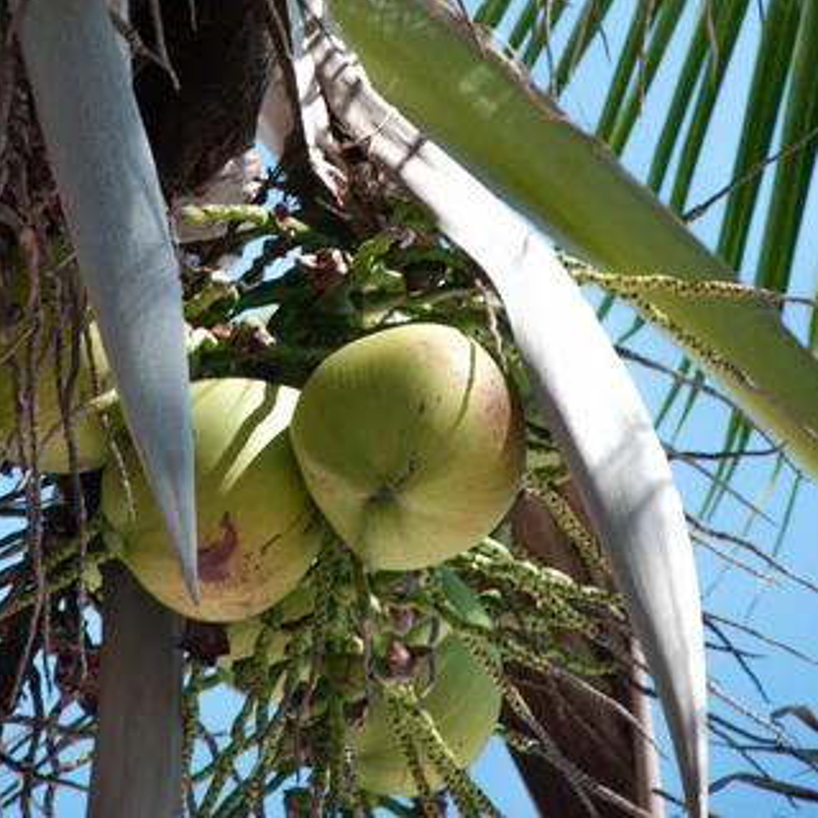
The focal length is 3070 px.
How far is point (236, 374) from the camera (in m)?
2.77
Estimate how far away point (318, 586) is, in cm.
268.0
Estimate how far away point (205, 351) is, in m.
2.78
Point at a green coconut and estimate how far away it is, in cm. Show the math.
Location: (410, 443)
Endpoints: (400, 328), (420, 566)
Span in the image = sqrt((420 - 400)^2 + (566 - 328)^2) = 239 px
True span ≈ 20.0 cm
Distance from the camera = focal length * true span / span in the image = 3070 * 20.0 / 239 = 256.9 cm
